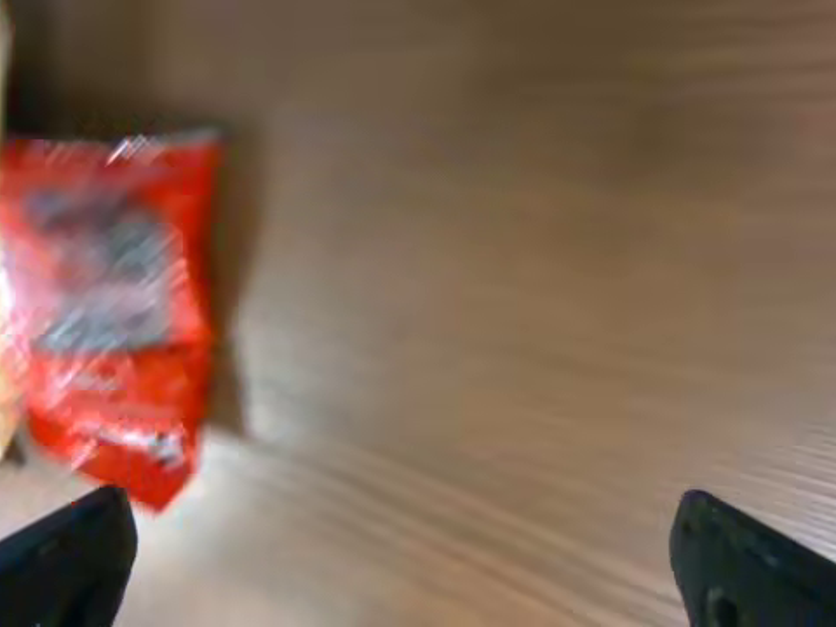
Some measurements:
Tell me which way, left or right, the TCP should go for the red packet at [110, 314].
=> left
how far do the fingers have to go forward to get to the red packet at [110, 314]
Give it in centimetres.
=> 15.3 cm
